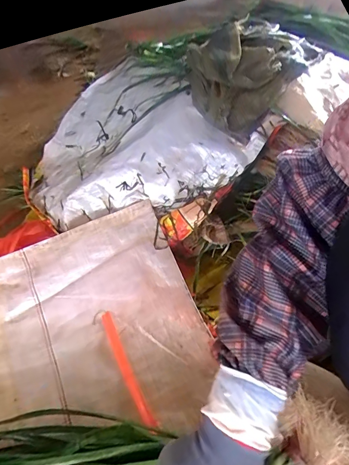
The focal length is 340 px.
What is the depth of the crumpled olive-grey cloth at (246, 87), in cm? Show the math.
Edge pixels: (286, 34), (210, 124)
Real size ≈ 22.5 cm
Size in pixels = √((286 - 210)² + (124 - 34)²) = 118 px
Distance = focal length · real size / size in pixels = 340 · 22.5 / 118 = 64.8 cm
